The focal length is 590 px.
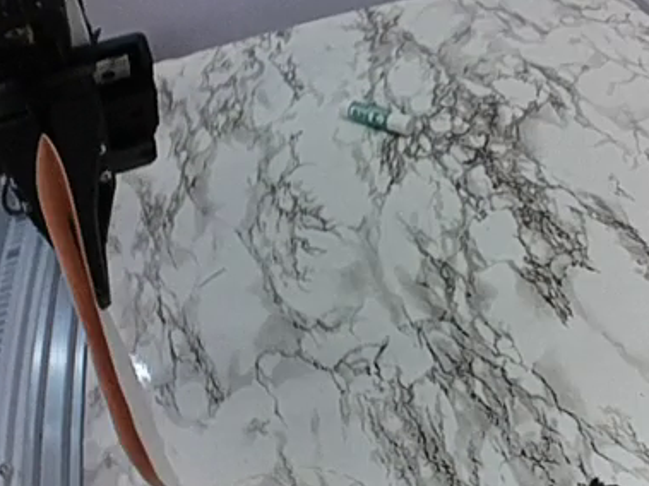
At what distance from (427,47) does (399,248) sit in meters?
0.316

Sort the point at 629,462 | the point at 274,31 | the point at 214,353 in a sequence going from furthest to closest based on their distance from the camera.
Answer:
the point at 274,31 > the point at 214,353 > the point at 629,462

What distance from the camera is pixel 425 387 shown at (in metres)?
0.401

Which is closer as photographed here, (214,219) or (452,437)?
(452,437)

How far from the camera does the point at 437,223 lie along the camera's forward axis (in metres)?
0.495

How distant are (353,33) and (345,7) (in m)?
0.119

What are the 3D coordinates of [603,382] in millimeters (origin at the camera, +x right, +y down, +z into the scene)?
(191, 98, 370)

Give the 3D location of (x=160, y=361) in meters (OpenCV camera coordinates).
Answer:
(-0.134, 0.095, 0.462)

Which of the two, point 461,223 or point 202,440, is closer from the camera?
point 202,440

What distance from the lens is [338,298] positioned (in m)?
0.465

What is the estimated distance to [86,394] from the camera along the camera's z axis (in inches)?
17.87

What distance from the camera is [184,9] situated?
2.551 ft

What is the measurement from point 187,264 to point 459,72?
1.187 feet

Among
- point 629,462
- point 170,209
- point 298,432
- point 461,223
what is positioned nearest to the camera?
point 629,462

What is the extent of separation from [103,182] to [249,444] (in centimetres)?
22.9

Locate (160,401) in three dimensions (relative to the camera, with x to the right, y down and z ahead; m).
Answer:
(-0.129, 0.121, 0.437)

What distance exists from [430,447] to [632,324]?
176 millimetres

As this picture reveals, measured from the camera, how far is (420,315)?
1.445 feet

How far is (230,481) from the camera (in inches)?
15.10

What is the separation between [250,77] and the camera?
710 mm

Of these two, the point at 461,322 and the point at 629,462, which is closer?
the point at 629,462

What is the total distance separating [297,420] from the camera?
1.327 ft

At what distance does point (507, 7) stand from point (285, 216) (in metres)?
0.436
